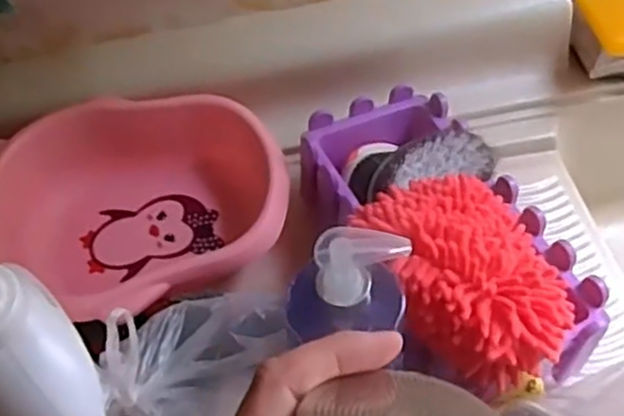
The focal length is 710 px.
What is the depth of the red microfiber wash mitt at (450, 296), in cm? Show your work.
Endpoints: (394, 187), (509, 388)
True size ≈ 18.5 cm
Size in pixels = sqrt((509 - 394)^2 + (388 - 187)^2) = 232 px
Distance from the camera = focal length * true size / size in pixels = 710 * 18.5 / 232 = 56.6 cm
